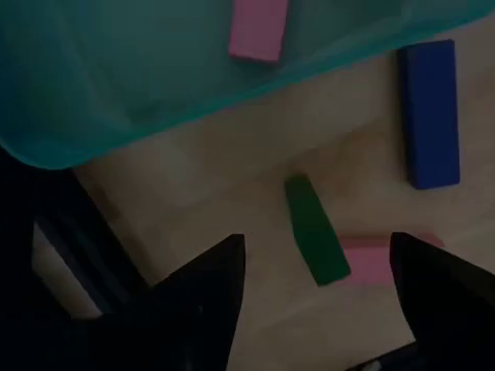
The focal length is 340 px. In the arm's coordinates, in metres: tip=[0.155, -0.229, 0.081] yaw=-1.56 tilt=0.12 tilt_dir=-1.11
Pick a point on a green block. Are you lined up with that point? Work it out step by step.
Green block: pixel (317, 238)
Where the gripper would land: (296, 192)
Offset right in the image ~ 0.003 m
Offset up in the image ~ -0.006 m
Image right, in the arm's axes = (cos(yaw), sin(yaw)) = (cos(-1.56), sin(-1.56)) = (0.011, -1.000)
Image up, in the arm's axes = (-sin(yaw), cos(yaw)) = (1.000, 0.011)
Move = offset right * image right + offset up * image up = 0.003 * (0.011, -1.000) + (-0.006) * (1.000, 0.011) = (-0.006, -0.003) m
New position = tip + move = (0.155, -0.229) + (-0.006, -0.003) = (0.149, -0.232) m
Distance to move = sqrt((-0.006)**2 + (-0.003)**2) = 0.007 m
Lined up (within 0.02 m)? 0.007 < 0.02, so yes
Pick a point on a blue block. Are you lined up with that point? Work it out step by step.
Blue block: pixel (426, 60)
Where the gripper would land: (296, 192)
Offset right in the image ~ 0.065 m
Offset up in the image ~ 0.062 m
Image right, in the arm's axes = (cos(yaw), sin(yaw)) = (cos(-1.56), sin(-1.56)) = (0.011, -1.000)
Image up, in the arm's axes = (-sin(yaw), cos(yaw)) = (1.000, 0.011)
Move = offset right * image right + offset up * image up = 0.065 * (0.011, -1.000) + 0.062 * (1.000, 0.011) = (0.063, -0.064) m
New position = tip + move = (0.155, -0.229) + (0.063, -0.064) = (0.218, -0.293) m
Distance to move = sqrt(0.063**2 + (-0.064)**2) = 0.090 m
Lined up (within 0.02 m)? 0.090 >= 0.02, so no
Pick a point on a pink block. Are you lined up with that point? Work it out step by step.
Pink block: pixel (252, 37)
Where the gripper would land: (296, 192)
Offset right in the image ~ -0.019 m
Offset up in the image ~ 0.072 m
Image right, in the arm's axes = (cos(yaw), sin(yaw)) = (cos(-1.56), sin(-1.56)) = (0.011, -1.000)
Image up, in the arm's axes = (-sin(yaw), cos(yaw)) = (1.000, 0.011)
Move = offset right * image right + offset up * image up = -0.019 * (0.011, -1.000) + 0.072 * (1.000, 0.011) = (0.072, 0.020) m
New position = tip + move = (0.155, -0.229) + (0.072, 0.020) = (0.227, -0.209) m
Distance to move = sqrt(0.072**2 + 0.020**2) = 0.075 m
Lined up (within 0.02 m)? 0.075 >= 0.02, so no
